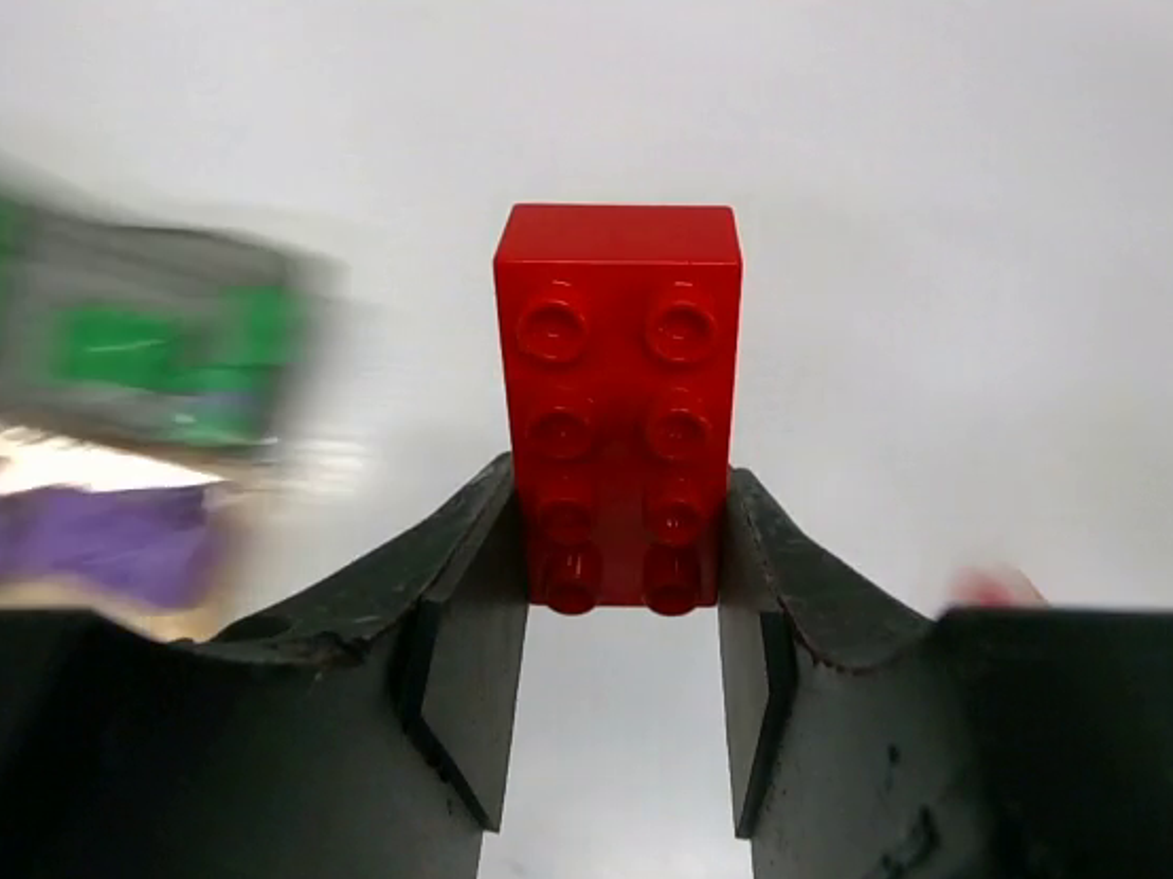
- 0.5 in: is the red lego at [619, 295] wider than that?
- yes
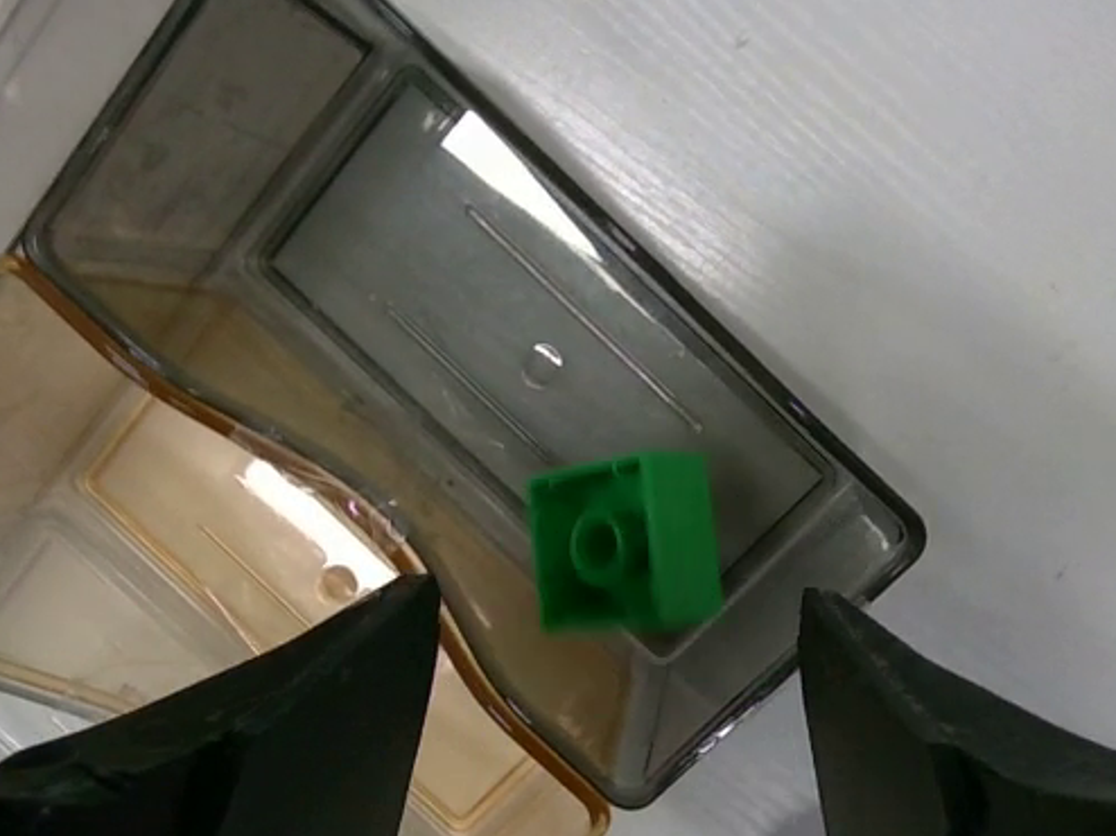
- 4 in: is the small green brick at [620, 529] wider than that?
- no
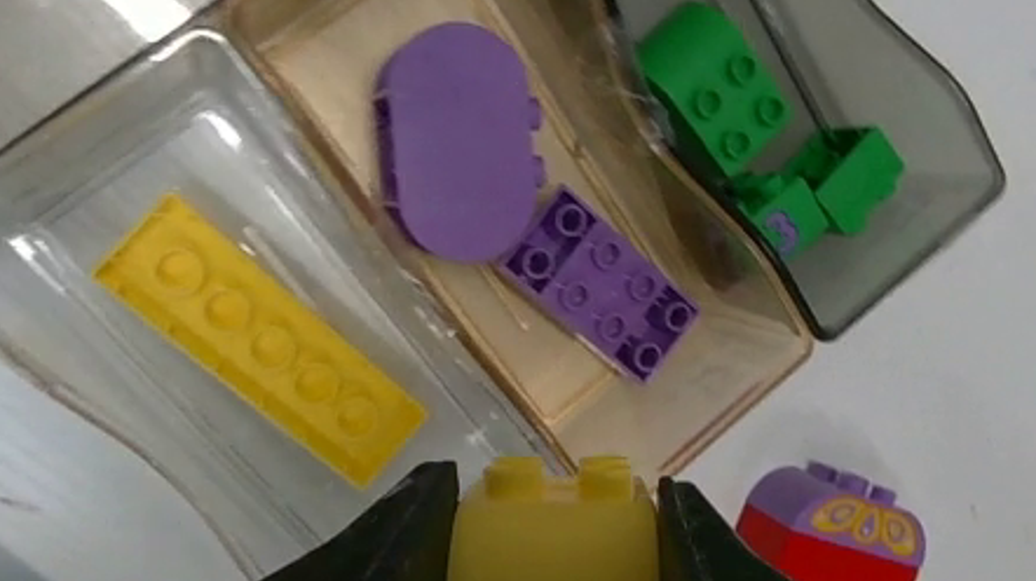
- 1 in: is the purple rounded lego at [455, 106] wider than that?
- yes
